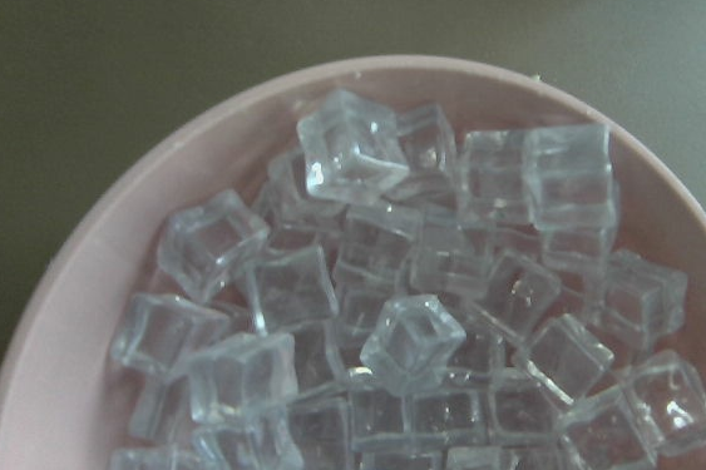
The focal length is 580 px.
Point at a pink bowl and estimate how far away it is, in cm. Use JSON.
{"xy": [58, 414], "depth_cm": 15.2}
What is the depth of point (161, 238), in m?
0.18
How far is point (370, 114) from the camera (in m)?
0.17
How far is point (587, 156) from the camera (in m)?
0.17
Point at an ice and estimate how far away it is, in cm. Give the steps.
Position in the image: (206, 238)
Opposite edges: (173, 277), (243, 203)
Apparent span = √((243 − 173)² + (277 − 203)²) = 102 px
Real span ≈ 3.1 cm
Distance from the camera = focal length × real span / apparent span = 580 × 3.1 / 102 = 17.6 cm
